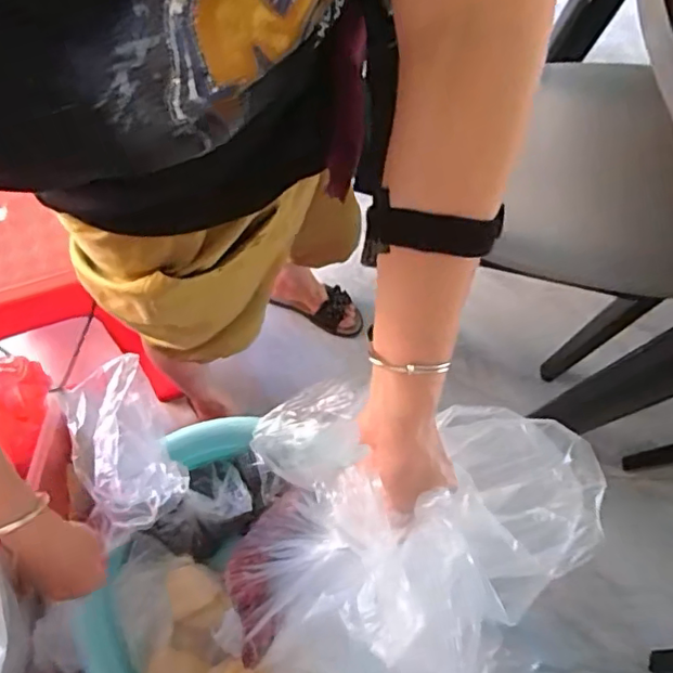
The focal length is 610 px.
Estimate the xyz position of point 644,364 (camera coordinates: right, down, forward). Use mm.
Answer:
(438, 48, 951)

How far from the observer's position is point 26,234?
86.7 centimetres

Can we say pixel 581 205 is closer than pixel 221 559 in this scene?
No

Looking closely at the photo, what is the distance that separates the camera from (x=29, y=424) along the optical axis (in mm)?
633

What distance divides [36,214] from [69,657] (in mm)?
620

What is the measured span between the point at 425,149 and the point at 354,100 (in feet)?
0.35

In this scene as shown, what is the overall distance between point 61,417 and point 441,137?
0.51m

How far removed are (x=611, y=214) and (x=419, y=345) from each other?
26.43 inches

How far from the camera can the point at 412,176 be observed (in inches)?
13.80

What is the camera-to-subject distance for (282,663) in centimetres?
55.7

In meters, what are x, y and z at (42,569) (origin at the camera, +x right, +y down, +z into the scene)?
(-0.266, 0.210, 0.503)

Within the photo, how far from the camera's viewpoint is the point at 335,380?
66.3cm

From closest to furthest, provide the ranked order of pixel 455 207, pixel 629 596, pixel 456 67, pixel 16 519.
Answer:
1. pixel 456 67
2. pixel 455 207
3. pixel 16 519
4. pixel 629 596

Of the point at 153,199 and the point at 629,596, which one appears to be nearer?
the point at 153,199

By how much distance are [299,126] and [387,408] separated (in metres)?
0.20

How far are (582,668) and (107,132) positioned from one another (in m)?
1.60

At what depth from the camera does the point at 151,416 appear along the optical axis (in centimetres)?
58.7

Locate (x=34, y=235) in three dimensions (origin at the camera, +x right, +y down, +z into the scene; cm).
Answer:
(-44.1, -14.6, 86.8)

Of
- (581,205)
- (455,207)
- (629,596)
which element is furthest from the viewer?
(629,596)

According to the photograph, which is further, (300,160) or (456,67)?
(300,160)

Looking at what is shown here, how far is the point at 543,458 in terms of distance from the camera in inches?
24.79

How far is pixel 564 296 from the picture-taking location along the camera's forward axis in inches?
54.97

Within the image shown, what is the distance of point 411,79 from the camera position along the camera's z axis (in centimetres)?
33.2
